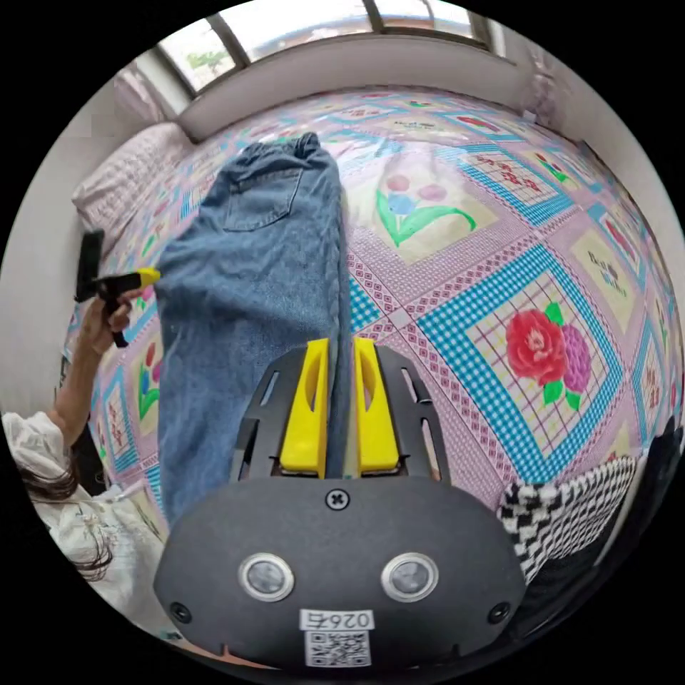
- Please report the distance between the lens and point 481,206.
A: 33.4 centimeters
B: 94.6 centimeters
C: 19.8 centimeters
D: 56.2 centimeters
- C
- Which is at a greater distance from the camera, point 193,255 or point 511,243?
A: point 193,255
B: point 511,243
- A
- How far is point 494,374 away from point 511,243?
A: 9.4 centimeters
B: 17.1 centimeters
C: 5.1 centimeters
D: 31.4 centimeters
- B
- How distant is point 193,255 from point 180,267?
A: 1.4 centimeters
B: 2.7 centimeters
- B
